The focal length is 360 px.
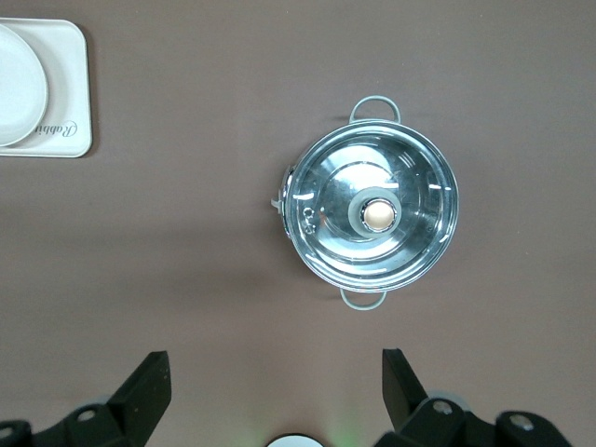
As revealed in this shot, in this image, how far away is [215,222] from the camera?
64.1 cm

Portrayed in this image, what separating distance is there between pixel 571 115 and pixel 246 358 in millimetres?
714

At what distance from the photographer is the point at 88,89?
1.988ft

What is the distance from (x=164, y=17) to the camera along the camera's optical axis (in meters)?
0.588

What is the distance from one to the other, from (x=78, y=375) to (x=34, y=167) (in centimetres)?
40.0

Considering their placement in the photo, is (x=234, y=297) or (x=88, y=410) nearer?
(x=88, y=410)

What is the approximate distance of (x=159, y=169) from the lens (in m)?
0.628

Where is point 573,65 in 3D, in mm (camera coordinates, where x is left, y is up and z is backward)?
(-451, 263, -590)

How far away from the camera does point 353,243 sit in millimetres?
593

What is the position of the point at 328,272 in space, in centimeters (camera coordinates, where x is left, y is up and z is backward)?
(-4.1, -6.9, -52.7)

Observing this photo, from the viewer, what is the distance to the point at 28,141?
618 millimetres

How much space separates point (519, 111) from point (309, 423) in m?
0.684

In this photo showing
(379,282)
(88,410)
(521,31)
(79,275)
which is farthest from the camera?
(79,275)

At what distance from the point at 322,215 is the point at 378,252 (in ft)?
0.360

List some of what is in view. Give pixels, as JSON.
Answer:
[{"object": "glass lid", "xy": [372, 214]}]

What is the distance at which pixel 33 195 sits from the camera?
63.6 cm

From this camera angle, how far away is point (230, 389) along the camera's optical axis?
2.263 feet

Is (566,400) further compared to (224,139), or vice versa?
(566,400)
